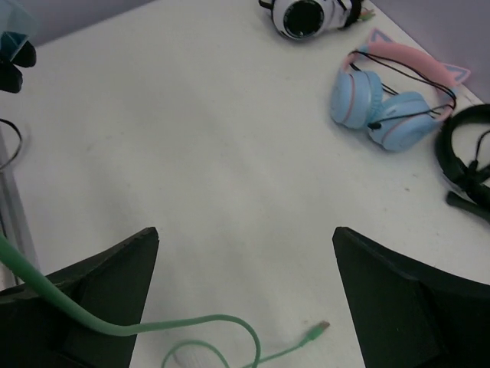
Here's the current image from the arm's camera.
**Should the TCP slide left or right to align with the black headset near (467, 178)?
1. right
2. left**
1

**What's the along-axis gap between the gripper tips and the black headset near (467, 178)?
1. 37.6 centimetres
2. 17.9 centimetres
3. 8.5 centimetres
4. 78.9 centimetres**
2

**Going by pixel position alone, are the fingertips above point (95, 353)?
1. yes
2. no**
1

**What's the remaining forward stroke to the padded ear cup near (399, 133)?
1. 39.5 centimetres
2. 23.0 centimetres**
2

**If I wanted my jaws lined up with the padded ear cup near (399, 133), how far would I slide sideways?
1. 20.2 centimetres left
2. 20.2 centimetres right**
2

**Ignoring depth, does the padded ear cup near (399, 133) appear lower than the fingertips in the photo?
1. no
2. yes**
1

